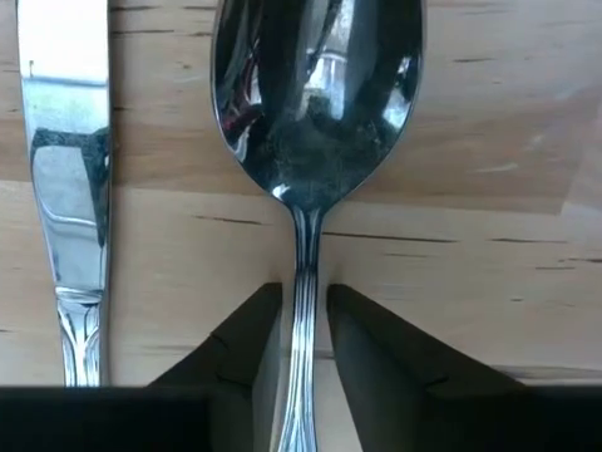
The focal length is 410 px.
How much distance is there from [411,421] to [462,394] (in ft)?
0.046

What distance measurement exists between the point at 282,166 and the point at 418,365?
47 millimetres

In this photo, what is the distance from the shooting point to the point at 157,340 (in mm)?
104

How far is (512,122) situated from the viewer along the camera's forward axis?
0.300 ft

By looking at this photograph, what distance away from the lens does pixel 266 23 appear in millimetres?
77

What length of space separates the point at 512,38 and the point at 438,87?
0.053ft

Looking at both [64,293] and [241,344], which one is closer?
[241,344]

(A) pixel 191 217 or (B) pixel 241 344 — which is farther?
(A) pixel 191 217

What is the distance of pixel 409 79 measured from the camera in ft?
0.273

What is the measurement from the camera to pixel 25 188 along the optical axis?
0.086m

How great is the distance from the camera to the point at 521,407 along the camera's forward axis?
41mm

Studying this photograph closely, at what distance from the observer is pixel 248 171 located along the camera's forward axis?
0.086 meters

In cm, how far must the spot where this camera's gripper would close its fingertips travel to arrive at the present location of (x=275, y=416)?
3.6

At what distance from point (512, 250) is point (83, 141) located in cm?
10.3

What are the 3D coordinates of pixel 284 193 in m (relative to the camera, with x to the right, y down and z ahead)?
(-0.004, -0.007, 0.089)

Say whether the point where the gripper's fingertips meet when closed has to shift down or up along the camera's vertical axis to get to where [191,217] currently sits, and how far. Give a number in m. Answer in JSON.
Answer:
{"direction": "up", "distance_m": 0.021}

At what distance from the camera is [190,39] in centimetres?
7.9

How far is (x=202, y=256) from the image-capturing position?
96mm

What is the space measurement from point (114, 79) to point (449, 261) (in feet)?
0.286

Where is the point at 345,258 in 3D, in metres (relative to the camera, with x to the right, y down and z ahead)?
(0.011, 0.008, 0.101)

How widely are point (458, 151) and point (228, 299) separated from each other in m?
0.064

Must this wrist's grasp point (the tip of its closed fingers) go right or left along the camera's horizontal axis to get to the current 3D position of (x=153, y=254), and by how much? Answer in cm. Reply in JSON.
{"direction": "left", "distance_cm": 3.7}

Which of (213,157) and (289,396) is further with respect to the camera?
(289,396)

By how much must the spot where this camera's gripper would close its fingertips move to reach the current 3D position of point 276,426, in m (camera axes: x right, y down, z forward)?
(-0.008, 0.038, 0.005)

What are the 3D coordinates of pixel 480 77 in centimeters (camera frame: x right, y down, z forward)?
(3.7, -3.1, 8.8)
